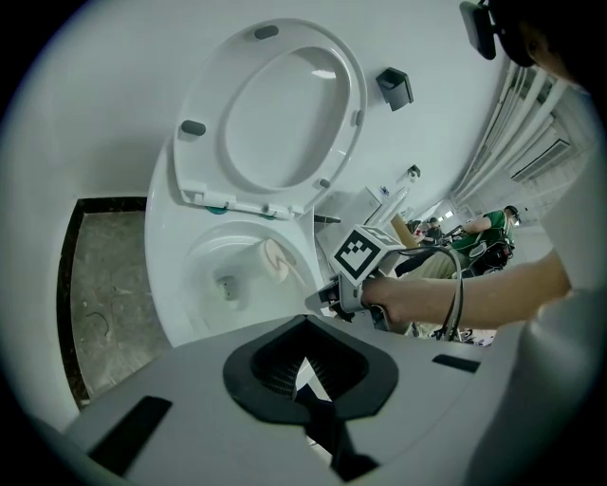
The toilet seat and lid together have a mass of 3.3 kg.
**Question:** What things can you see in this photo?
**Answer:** There is a white toilet with its seat up, a person's arm holding a device with a black-and-white marker cube, a black gripper part, and people in the background.

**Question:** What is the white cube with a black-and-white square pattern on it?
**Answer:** A marker cube

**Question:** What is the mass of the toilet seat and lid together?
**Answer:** The toilet seat and lid together have a mass of 3.3 kg.

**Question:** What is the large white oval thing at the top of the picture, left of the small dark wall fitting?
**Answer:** It is a raised toilet seat and lid.

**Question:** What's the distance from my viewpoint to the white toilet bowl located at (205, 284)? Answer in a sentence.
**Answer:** The white toilet bowl located at (205, 284) sits 30.3 cm from the camera.

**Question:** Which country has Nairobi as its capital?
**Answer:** Kenya

